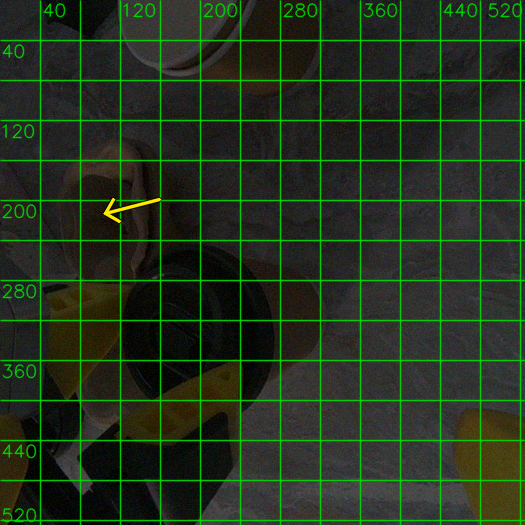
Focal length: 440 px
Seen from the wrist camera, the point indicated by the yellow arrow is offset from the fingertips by 4 in to the left.
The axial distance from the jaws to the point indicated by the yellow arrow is 11 in.
